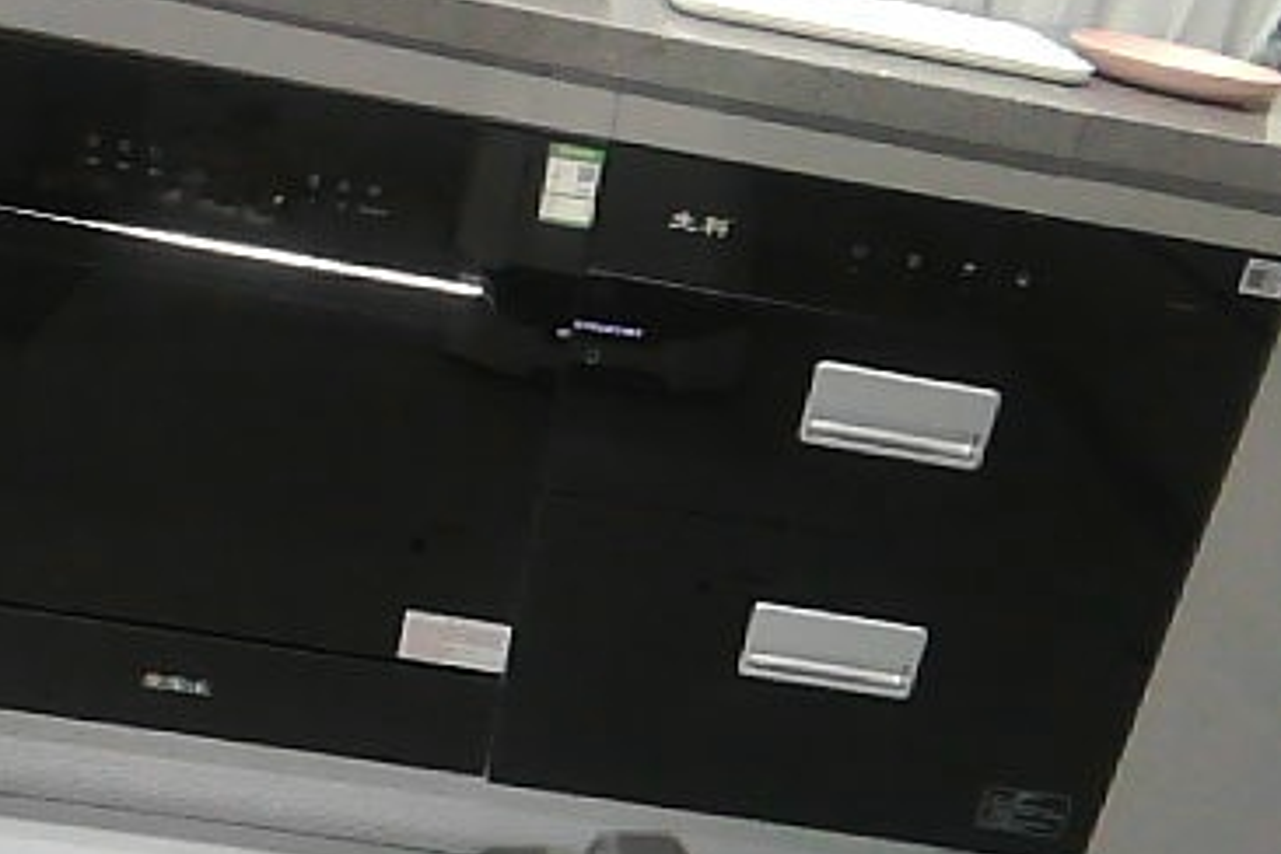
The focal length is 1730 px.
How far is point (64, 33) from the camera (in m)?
1.35
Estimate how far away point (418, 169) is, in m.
1.40
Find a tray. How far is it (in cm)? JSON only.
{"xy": [876, 19], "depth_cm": 159.1}
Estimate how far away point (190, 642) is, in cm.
158.2
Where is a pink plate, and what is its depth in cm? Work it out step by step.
Position in the image: (1184, 68)
Endpoints: (1076, 50), (1278, 90)
Apparent span = √((1278 - 1076)² + (90 - 50)²) = 206 px
Actual span ≈ 18.1 cm
Depth = focal length · actual span / apparent span = 1730 · 18.1 / 206 = 152.0 cm
